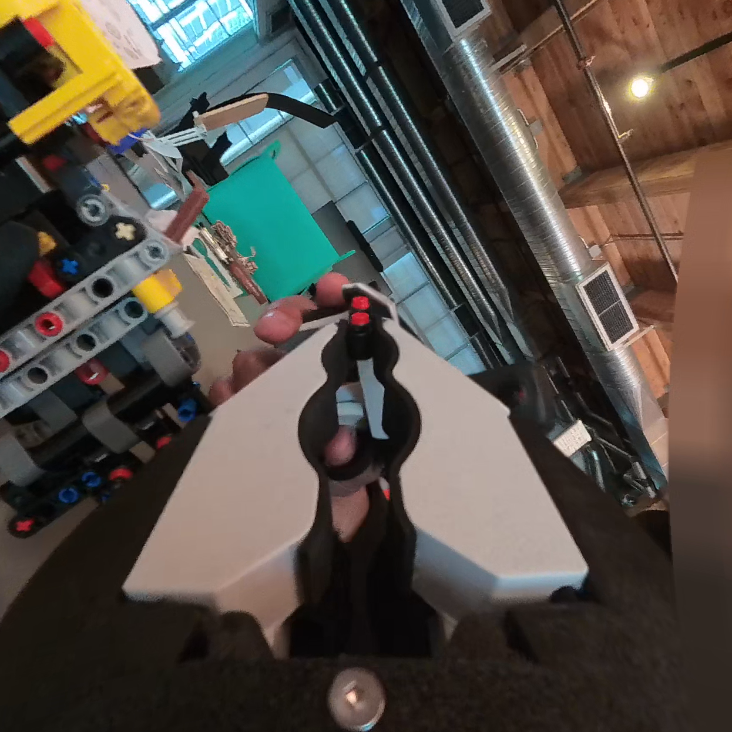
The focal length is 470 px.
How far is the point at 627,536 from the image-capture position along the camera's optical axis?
0.071m

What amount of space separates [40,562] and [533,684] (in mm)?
167

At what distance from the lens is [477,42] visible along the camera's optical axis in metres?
3.333

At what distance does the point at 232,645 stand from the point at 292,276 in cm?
145.1

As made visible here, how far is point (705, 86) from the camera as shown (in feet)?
9.471

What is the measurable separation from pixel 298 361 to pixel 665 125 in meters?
4.133

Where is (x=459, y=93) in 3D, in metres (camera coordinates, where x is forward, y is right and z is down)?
(3.583, 0.695, -2.047)

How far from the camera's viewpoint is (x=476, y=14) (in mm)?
3173

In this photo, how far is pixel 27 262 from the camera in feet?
0.335

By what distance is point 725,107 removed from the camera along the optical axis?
9.388ft

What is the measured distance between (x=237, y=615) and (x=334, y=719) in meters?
0.018

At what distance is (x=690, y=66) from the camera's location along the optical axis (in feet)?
9.447

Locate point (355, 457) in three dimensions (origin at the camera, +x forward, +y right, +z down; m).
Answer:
(0.243, -0.006, 0.048)

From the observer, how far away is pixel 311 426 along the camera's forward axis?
0.315 feet

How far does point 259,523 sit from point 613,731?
5.0 centimetres

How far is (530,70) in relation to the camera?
13.152ft

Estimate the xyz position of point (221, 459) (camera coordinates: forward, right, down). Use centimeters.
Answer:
(8.5, -2.6, 1.7)
